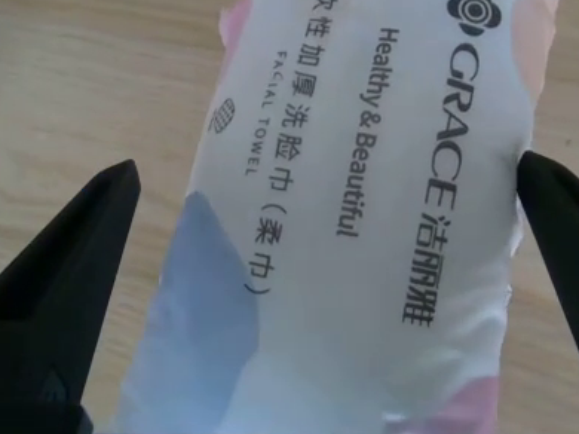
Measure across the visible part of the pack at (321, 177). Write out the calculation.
Physical size ≈ 7.9 cm
Edges: (195, 158), (519, 208)
Size in pixels = √((519 − 195)² + (208 − 158)²) = 328 px
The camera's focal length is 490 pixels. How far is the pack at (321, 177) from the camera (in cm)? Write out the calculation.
Distance from the camera = focal length × physical size ÷ size in pixels = 490 × 7.9 ÷ 328 = 11.8 cm
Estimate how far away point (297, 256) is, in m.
0.11
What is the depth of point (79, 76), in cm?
23.9
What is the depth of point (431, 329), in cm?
10.3
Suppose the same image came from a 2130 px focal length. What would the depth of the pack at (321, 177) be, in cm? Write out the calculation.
Distance from the camera = focal length × physical size ÷ size in pixels = 2130 × 7.9 ÷ 328 = 51.3 cm
